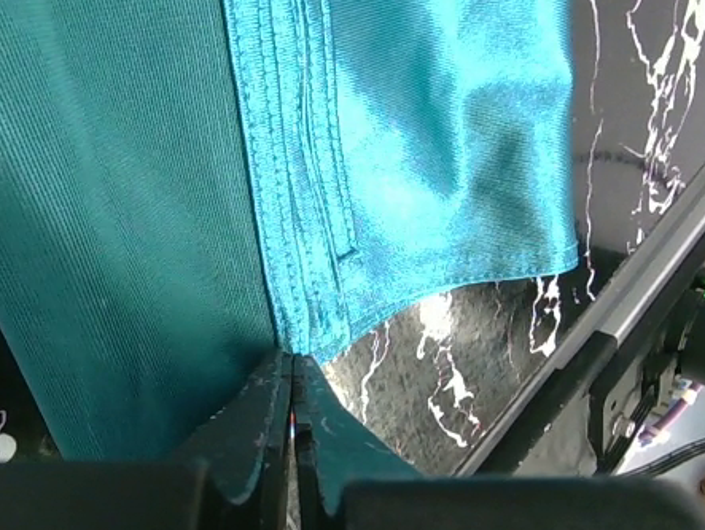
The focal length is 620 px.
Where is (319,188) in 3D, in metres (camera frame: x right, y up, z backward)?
(-0.008, 0.018, -0.146)

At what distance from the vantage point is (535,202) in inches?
7.68

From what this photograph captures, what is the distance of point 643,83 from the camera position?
0.269 metres

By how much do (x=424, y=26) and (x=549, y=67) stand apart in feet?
0.162

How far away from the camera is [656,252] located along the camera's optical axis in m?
0.345

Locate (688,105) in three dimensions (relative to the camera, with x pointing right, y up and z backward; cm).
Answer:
(16.0, 7.6, -31.3)

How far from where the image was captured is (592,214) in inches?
10.64

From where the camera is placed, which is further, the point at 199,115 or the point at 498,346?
the point at 498,346

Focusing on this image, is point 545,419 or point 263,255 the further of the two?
point 545,419

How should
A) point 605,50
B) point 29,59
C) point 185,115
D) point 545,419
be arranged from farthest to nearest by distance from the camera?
point 545,419 → point 605,50 → point 185,115 → point 29,59

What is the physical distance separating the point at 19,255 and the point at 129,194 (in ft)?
0.075

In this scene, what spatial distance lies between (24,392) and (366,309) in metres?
0.088

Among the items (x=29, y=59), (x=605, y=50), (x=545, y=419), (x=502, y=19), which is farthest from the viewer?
(x=545, y=419)

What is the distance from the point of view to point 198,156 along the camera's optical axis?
4.86 inches

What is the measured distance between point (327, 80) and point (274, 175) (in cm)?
2.5

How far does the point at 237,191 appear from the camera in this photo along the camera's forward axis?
0.132 meters

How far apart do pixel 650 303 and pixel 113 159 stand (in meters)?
0.323

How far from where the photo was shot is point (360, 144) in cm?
15.3

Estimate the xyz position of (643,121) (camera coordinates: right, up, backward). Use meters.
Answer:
(0.125, 0.062, -0.279)

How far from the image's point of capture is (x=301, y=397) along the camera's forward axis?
0.110m

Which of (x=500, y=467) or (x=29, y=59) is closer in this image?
(x=29, y=59)

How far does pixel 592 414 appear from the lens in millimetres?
329
